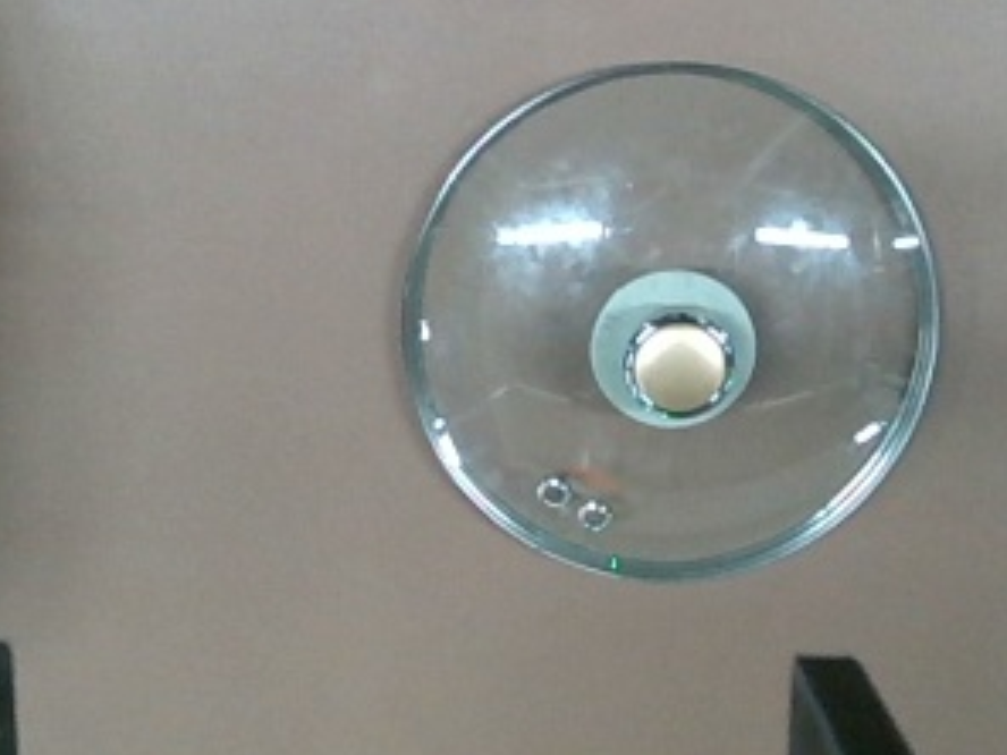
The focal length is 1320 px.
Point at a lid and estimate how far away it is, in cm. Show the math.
Position in the image: (668, 307)
Endpoints: (403, 321), (937, 321)
Size in pixels = 937 - 403 = 534 px
Real size ≈ 24.0 cm
Depth = focal length × real size / size in pixels = 1320 × 24.0 / 534 = 59.3 cm
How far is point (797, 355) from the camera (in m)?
0.596
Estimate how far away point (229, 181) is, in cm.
59.6
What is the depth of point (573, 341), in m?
0.598
